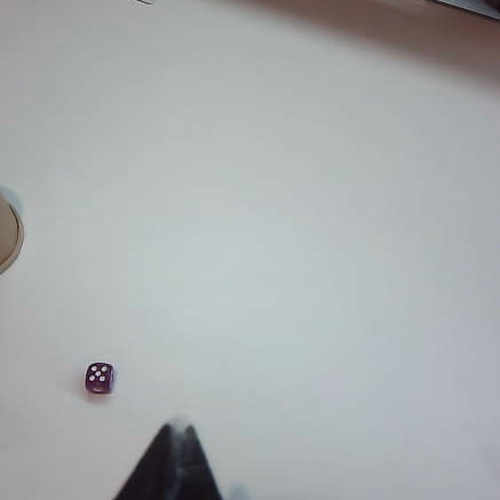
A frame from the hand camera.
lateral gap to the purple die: 57 mm to the left
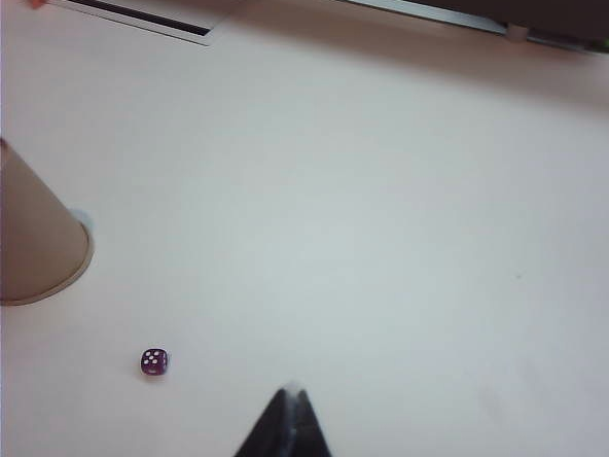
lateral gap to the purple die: 99 mm to the left
